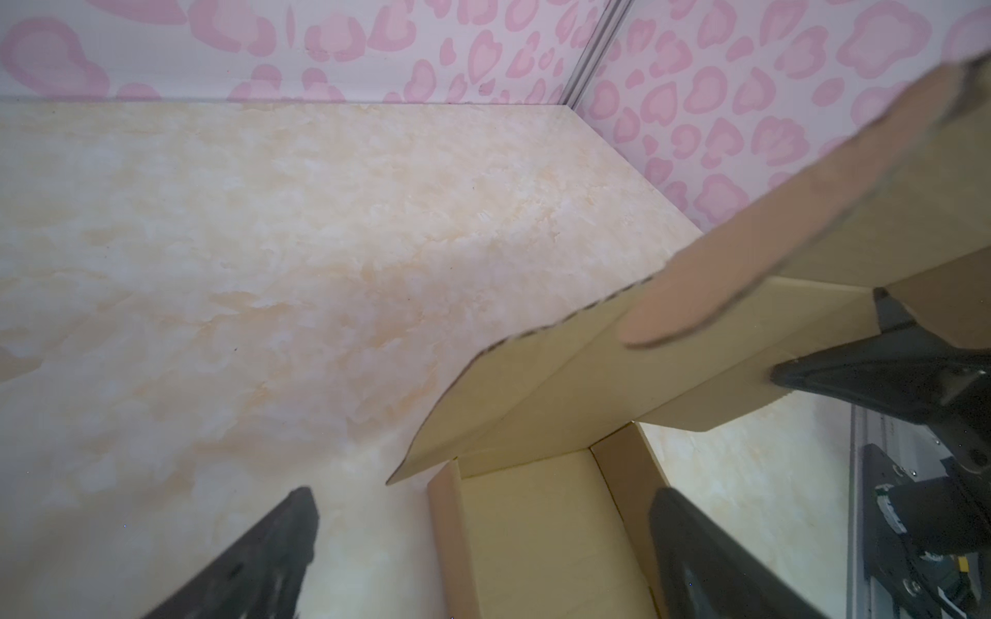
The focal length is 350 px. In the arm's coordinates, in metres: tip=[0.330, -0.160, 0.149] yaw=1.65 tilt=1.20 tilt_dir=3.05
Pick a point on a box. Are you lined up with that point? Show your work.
Box: at (548, 480)
Going straight down, the gripper lands at: (388, 563)
Gap right in the image: about 0.106 m
Gap up in the image: about 0.050 m
Image right, in the arm's axes = (cos(yaw), sin(yaw)) = (cos(1.65), sin(1.65)) = (-0.079, 0.997)
Image up, in the arm's axes = (-sin(yaw), cos(yaw)) = (-0.997, -0.079)
Move = gap right * image right + gap up * image up = 0.106 * (-0.079, 0.997) + 0.050 * (-0.997, -0.079) = (-0.058, 0.102) m
Goal = tip + move = (0.330, -0.160) + (-0.058, 0.102) = (0.272, -0.058) m
Length of the move = sqrt((-0.058)^2 + 0.102^2) = 0.117 m
Lined up (within 0.02 m)? 0.117 >= 0.02, so no
